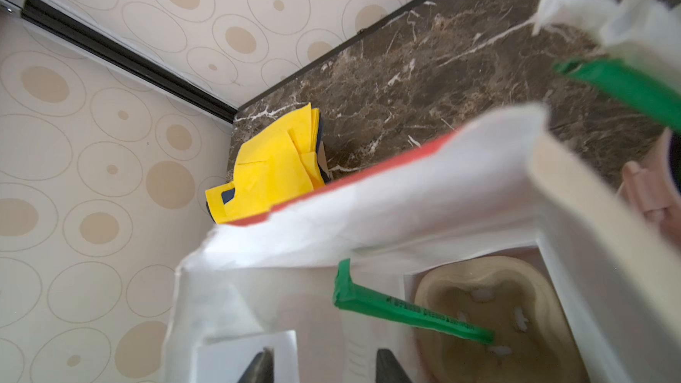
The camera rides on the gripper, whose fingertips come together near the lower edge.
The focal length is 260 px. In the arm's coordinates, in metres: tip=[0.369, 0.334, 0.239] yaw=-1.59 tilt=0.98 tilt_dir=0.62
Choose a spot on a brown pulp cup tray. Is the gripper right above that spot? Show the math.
Brown pulp cup tray: at (502, 329)
Where the gripper would land: (468, 323)
Gap right in the image ≈ 0.025 m
Gap up in the image ≈ -0.003 m
Image right, in the arm's axes = (cos(yaw), sin(yaw)) = (cos(-1.59), sin(-1.59)) = (-0.019, -1.000)
Image up, in the arm's axes = (-sin(yaw), cos(yaw)) = (1.000, -0.019)
Move = gap right · image right + gap up · image up = 0.025 · (-0.019, -1.000) + (-0.003) · (1.000, -0.019) = (-0.003, -0.025) m
Target = tip + move = (0.369, 0.334) + (-0.003, -0.025) = (0.366, 0.309) m
Distance to move = √((-0.003)² + (-0.025)²) = 0.025 m
Lined up (within 0.02 m)? 0.025 ≥ 0.02, so no
